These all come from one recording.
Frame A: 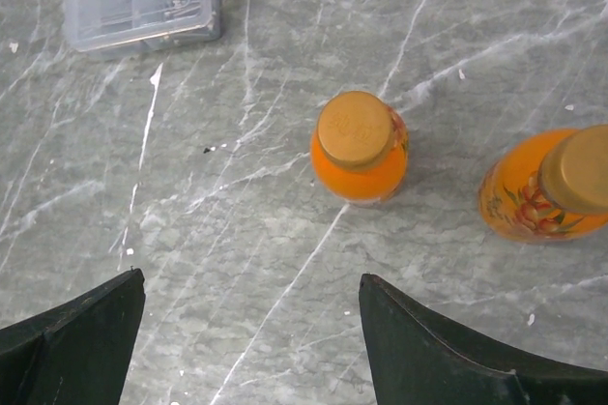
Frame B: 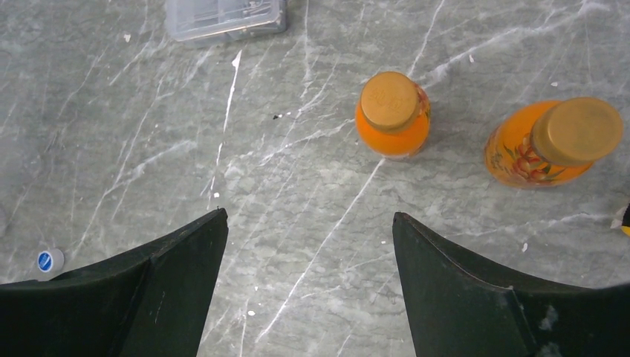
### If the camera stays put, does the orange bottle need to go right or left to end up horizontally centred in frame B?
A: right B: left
B

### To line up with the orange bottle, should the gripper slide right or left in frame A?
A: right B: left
A

